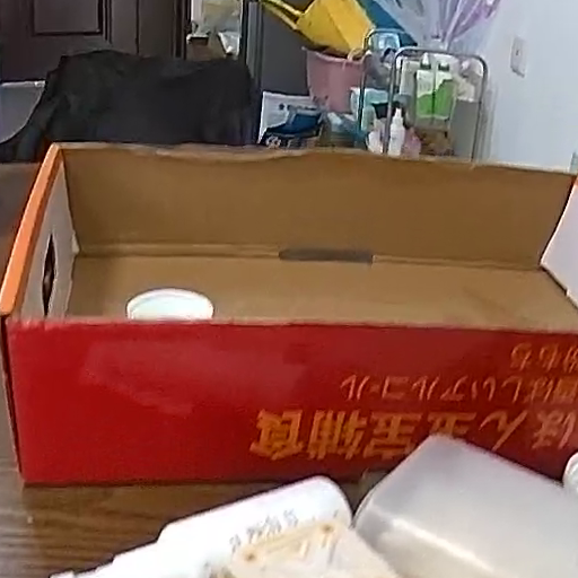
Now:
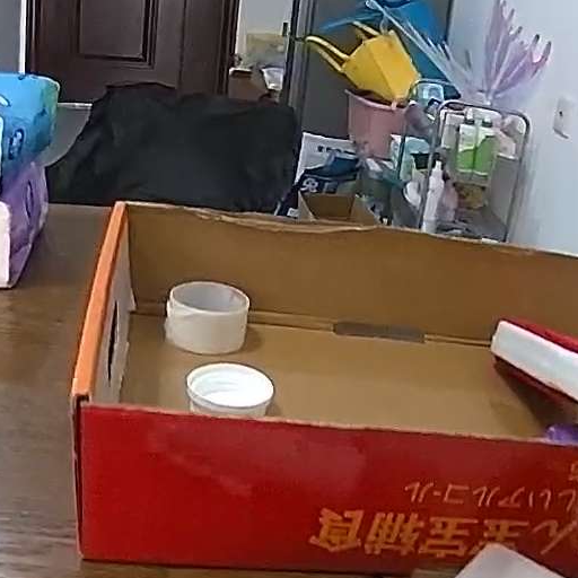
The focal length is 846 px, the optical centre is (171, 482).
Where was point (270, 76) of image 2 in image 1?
[227, 40]
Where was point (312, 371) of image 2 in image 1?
[256, 294]
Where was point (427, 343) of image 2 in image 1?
[375, 264]
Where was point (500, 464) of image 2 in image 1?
[437, 353]
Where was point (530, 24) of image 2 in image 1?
out of view
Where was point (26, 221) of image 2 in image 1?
out of view
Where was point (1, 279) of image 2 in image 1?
out of view
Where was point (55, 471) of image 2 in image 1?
out of view
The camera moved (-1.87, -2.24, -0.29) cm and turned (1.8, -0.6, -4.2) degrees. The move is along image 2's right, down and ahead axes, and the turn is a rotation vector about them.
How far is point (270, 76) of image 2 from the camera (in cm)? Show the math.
In image 1: (227, 40)
Lens distortion: too large to triangulate
Estimated depth ~ 376.0 cm
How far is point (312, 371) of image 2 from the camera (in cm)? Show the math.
In image 1: (256, 294)
Lens distortion: small
Corrected for the turn = (256, 294) rotated by (-1.8, 0.6, 4.2) degrees = (277, 328)
Disparity in y = 328 - 371 = -43 px
Pixels from centre = 328 - 482 = -154 px
Depth = (focal length * move down - pixels from centre * move ahead) / disparity = (846 * (-2.24) - (-154) * (-0.29)) / (-43) = (-1895.04 - 44.66) / (-43) = -1939.7 / (-43) = 45.1 cm
